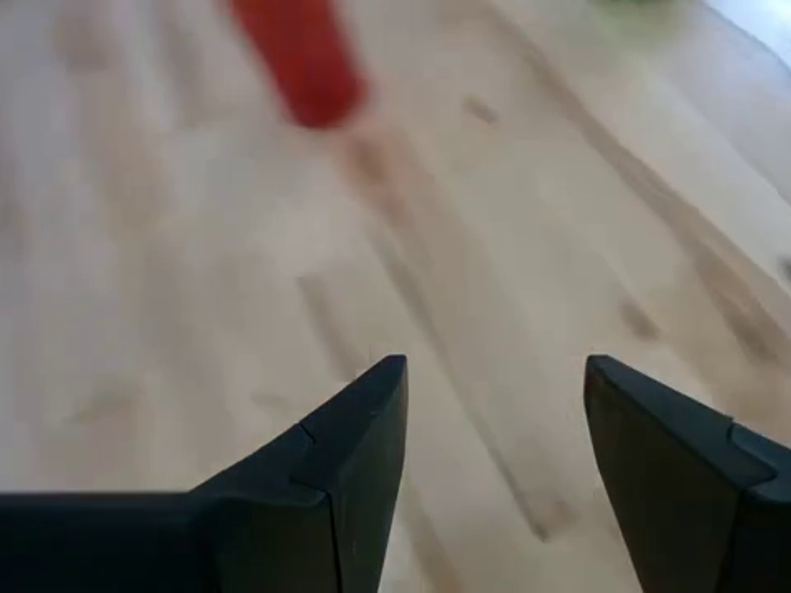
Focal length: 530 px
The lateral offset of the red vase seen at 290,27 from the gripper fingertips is 0.088 meters to the left.
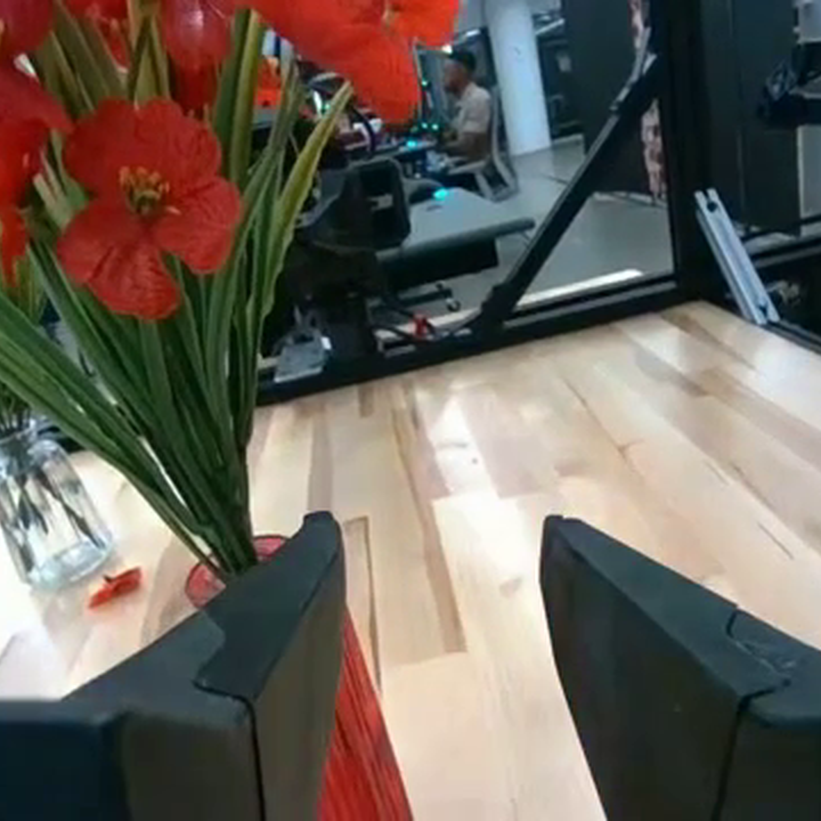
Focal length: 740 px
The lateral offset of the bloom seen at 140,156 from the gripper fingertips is 0.051 meters to the left.
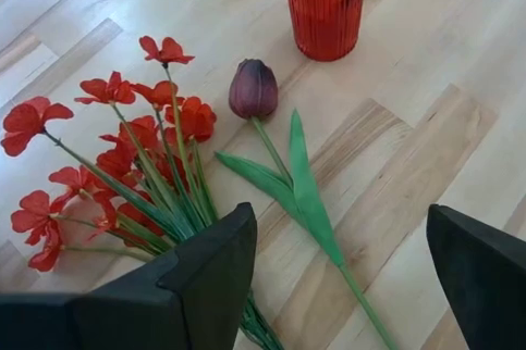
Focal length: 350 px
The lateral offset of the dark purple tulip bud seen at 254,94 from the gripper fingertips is 0.050 meters to the left.
